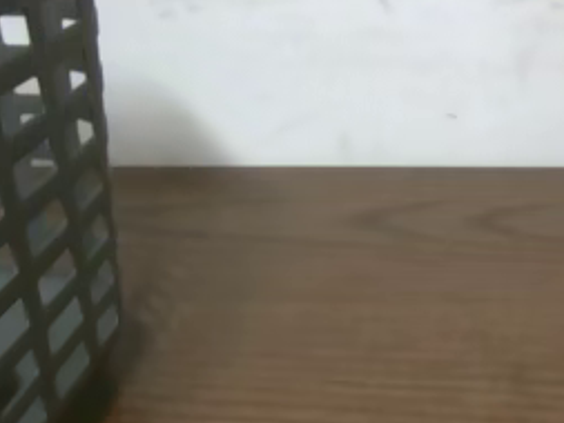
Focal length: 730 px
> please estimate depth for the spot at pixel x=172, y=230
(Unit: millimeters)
551 millimeters
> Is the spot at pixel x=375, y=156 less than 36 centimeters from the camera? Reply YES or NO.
NO
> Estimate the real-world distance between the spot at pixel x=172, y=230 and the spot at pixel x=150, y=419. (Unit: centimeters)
20.5 centimeters
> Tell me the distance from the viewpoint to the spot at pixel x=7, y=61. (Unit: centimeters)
26.2 centimeters
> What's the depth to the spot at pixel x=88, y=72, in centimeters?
31.1 centimeters
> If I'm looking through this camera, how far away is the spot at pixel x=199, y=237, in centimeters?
54.0 centimeters
